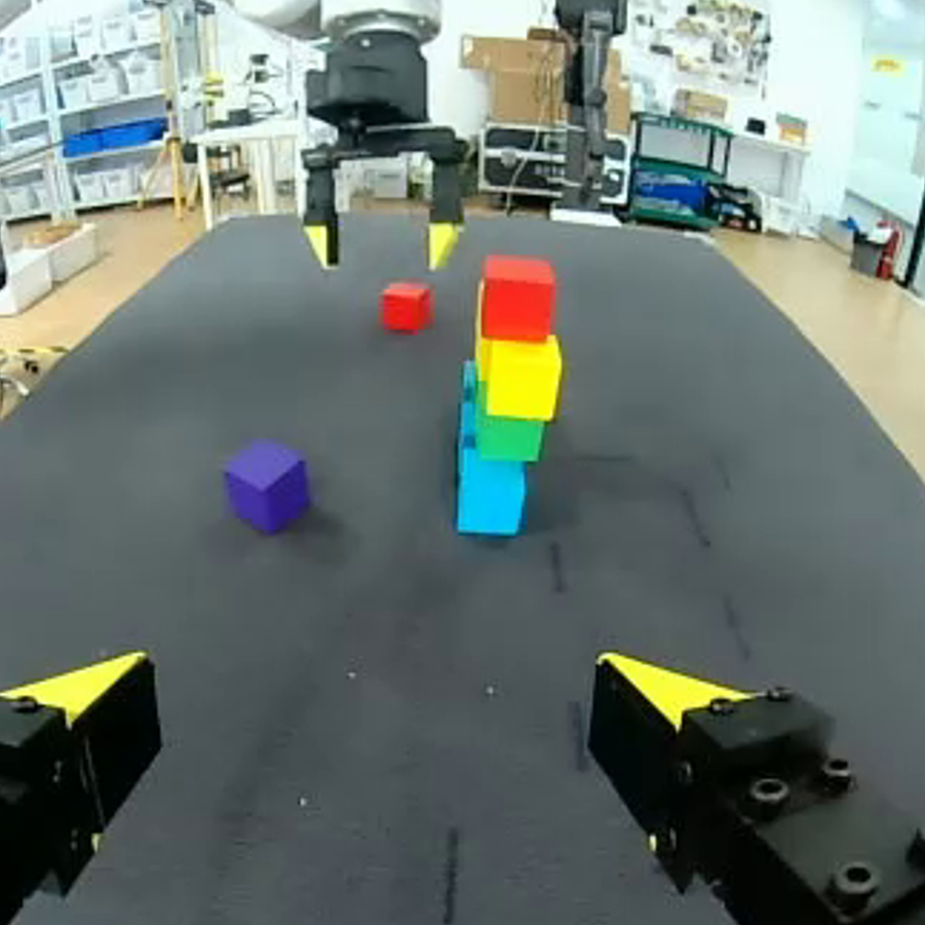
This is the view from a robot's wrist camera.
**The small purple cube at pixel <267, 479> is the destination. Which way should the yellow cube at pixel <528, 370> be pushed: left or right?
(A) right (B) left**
B

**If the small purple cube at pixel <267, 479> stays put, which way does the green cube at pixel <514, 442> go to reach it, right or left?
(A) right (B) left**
B

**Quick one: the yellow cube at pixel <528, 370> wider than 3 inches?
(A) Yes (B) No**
B

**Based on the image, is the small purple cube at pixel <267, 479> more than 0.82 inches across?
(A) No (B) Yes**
B

